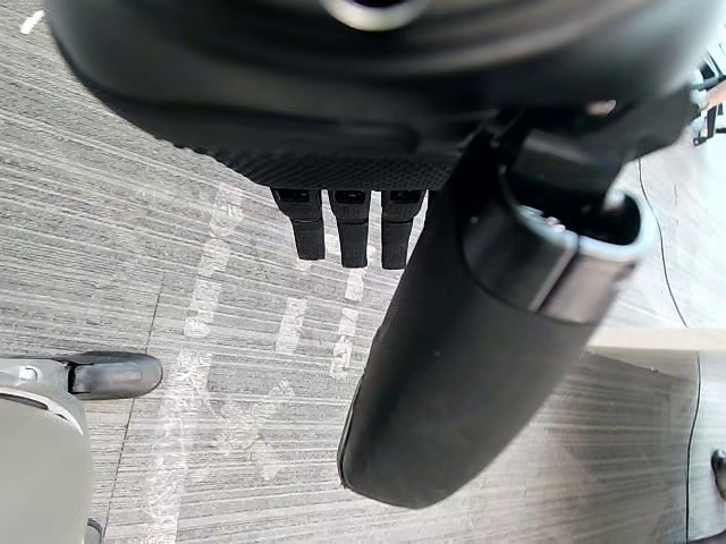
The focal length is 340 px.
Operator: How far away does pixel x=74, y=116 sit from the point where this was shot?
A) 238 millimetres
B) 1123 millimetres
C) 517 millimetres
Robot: C) 517 millimetres
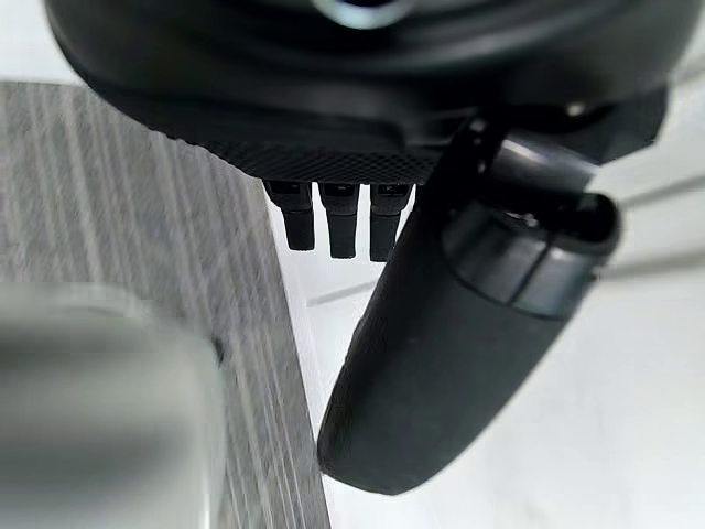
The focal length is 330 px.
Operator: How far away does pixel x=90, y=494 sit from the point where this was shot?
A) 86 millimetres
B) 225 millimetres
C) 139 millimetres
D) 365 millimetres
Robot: C) 139 millimetres
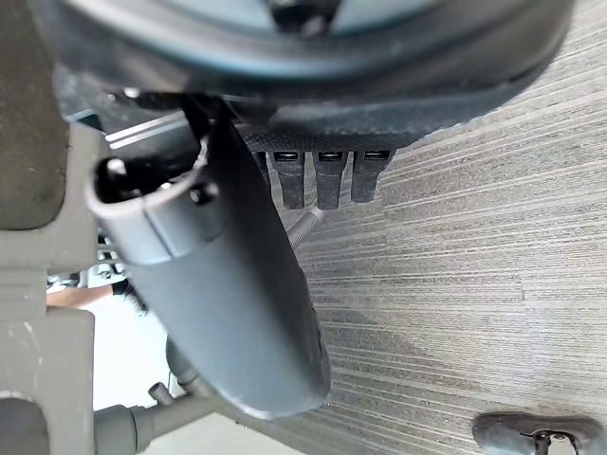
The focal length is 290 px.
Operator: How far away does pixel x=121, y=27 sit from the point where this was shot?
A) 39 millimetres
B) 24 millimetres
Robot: A) 39 millimetres
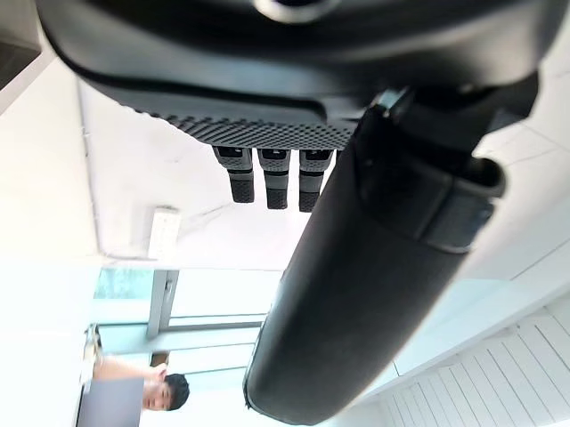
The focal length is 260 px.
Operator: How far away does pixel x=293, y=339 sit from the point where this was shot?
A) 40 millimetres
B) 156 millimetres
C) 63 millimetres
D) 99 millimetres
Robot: C) 63 millimetres
